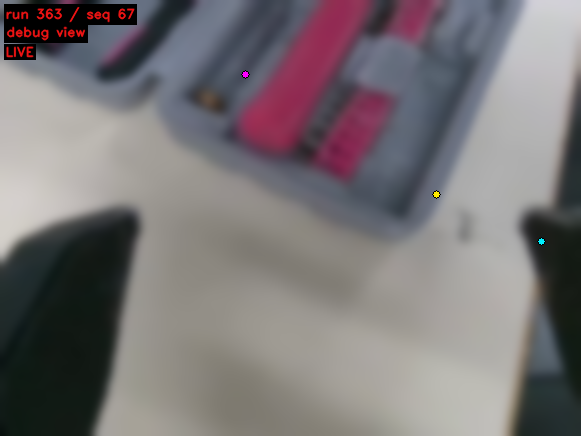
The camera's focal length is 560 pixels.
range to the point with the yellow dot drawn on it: 8.5 inches
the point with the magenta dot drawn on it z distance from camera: 9.6 inches
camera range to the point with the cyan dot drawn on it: 3.9 inches
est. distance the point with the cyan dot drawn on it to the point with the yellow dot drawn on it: 4.7 inches
